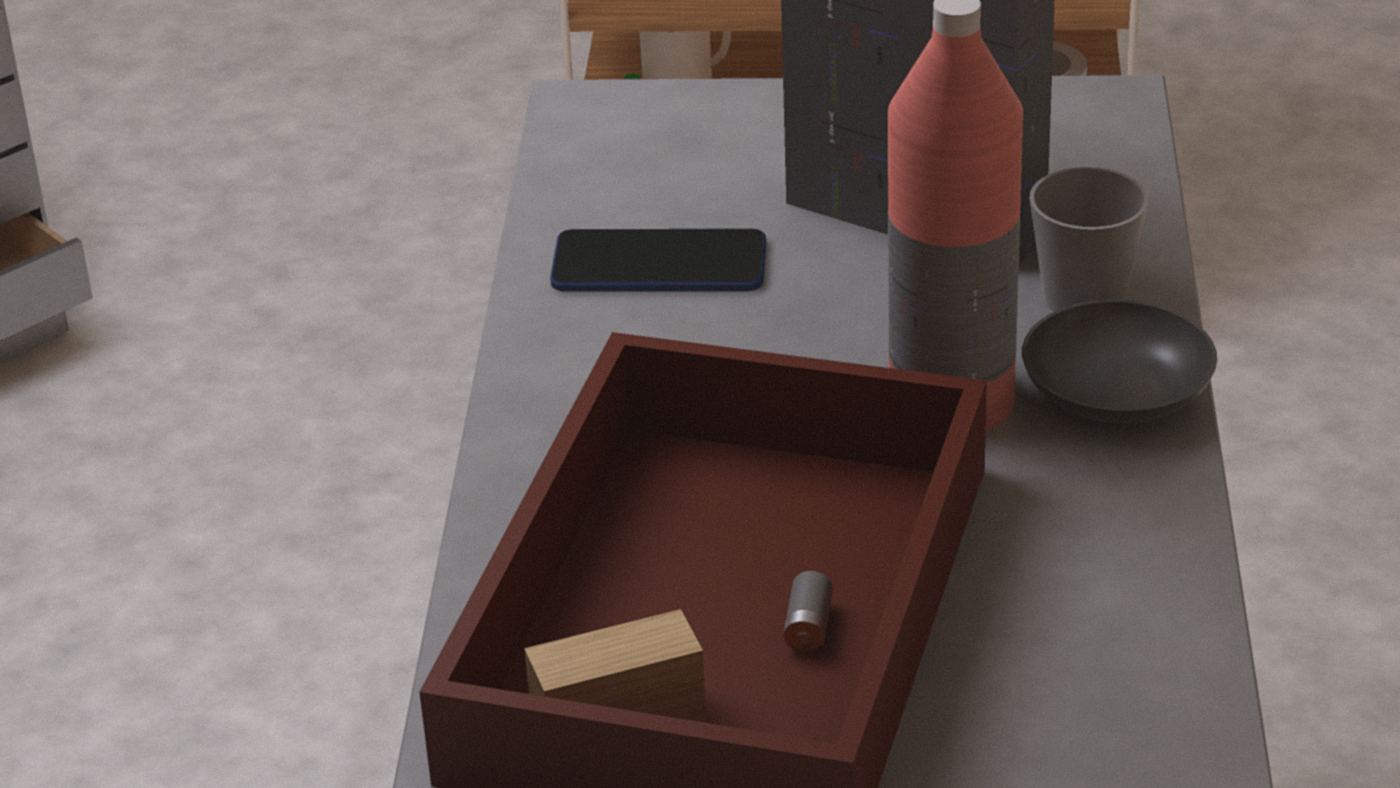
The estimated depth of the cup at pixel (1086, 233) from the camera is two hundred eight centimetres.
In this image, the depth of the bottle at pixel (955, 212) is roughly one hundred ninety-two centimetres.
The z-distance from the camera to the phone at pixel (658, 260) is two hundred twenty-one centimetres.
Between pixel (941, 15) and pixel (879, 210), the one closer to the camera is pixel (941, 15).
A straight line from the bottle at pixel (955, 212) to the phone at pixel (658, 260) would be thirty-five centimetres long.
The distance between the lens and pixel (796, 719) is one hundred seventy-nine centimetres.
